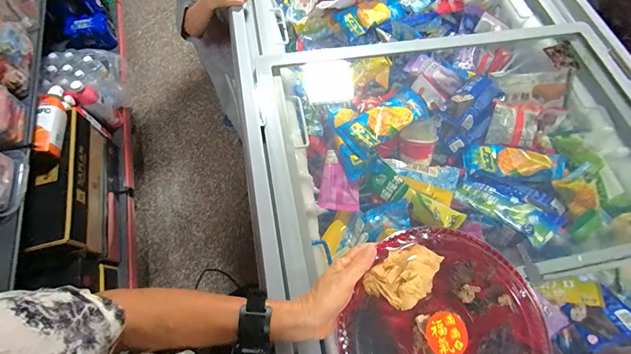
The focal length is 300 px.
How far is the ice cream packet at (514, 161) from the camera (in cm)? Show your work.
Endpoints: (462, 158), (565, 168)
Real size ≈ 20.9 cm
Size in the image = √((565 - 462)² + (168 - 158)²) = 103 px
Depth = focal length × real size / size in the image = 300 × 20.9 / 103 = 60.9 cm
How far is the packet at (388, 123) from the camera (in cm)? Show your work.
Endpoints: (349, 146), (420, 96)
Real size ≈ 17.9 cm
Size in the image = √((420 - 349)² + (146 - 96)²) = 87 px
Depth = focal length × real size / size in the image = 300 × 17.9 / 87 = 61.7 cm
